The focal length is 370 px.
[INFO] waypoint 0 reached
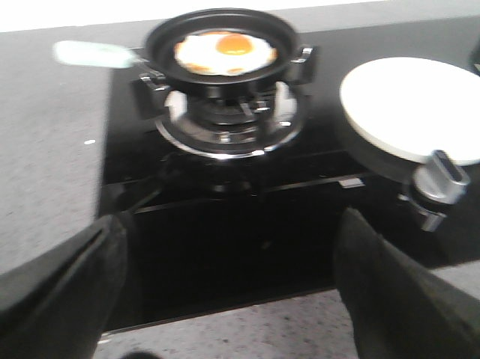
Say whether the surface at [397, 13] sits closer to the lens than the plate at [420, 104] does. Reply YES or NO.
NO

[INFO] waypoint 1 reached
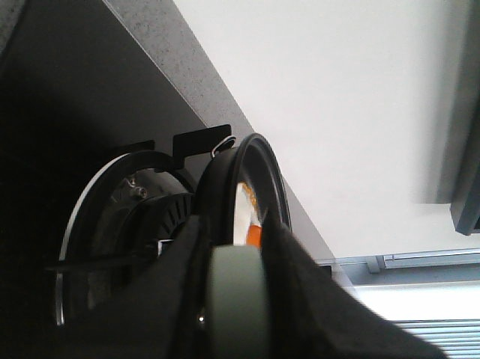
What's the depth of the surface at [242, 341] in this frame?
about 84 mm

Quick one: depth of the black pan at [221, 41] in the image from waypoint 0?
about 410 mm

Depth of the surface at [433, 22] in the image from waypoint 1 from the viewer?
about 386 mm

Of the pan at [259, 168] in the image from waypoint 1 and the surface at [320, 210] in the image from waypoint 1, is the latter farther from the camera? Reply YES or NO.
YES

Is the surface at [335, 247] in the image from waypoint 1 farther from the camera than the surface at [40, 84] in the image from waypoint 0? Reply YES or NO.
YES

